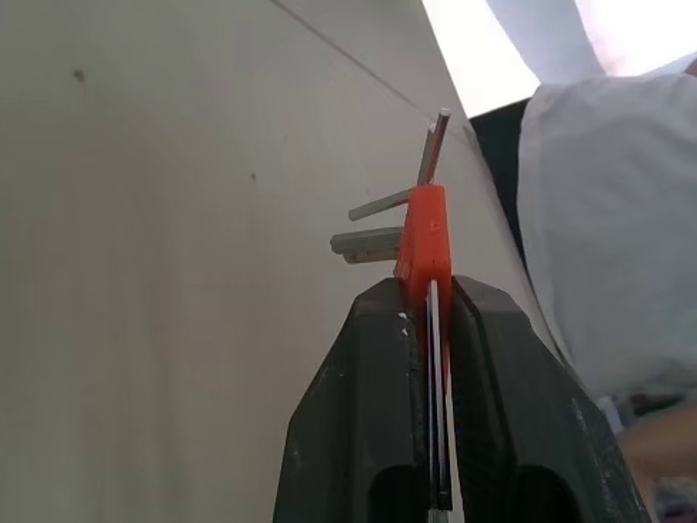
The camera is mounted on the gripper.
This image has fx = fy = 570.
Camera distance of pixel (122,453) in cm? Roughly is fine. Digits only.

10

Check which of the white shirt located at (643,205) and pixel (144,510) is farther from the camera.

white shirt located at (643,205)

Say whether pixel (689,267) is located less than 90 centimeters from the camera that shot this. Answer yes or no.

yes

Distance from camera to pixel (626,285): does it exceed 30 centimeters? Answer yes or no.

yes

